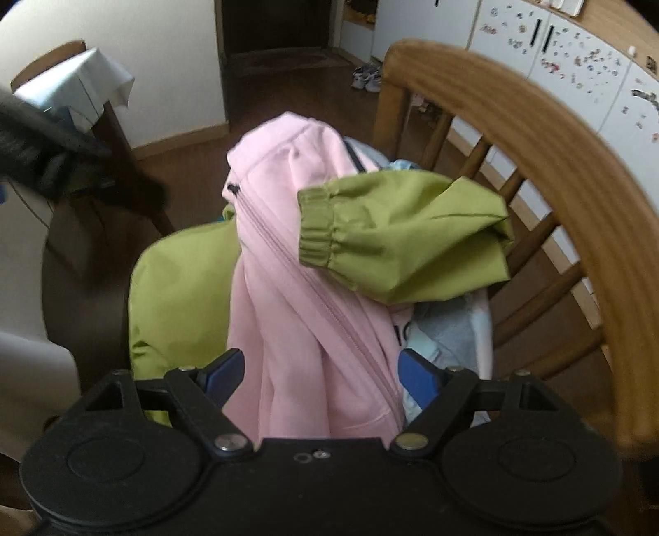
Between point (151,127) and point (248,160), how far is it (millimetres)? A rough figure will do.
roughly 1457 millimetres
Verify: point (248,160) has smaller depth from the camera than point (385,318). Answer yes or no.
no
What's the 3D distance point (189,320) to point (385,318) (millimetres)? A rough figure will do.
roughly 169 millimetres
